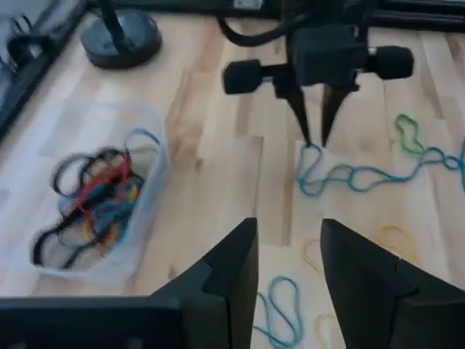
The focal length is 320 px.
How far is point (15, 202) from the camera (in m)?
0.383
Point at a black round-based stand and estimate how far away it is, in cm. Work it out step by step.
Location: (120, 53)
Opposite edges: (86, 54), (157, 27)
Size in pixels = sqrt((157 - 86)^2 + (54 - 27)^2) = 76 px
Physical size ≈ 12.3 cm
Depth = focal length * physical size / size in pixels = 320 * 12.3 / 76 = 51.8 cm
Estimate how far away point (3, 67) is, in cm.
51.6
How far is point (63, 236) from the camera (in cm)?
35.5
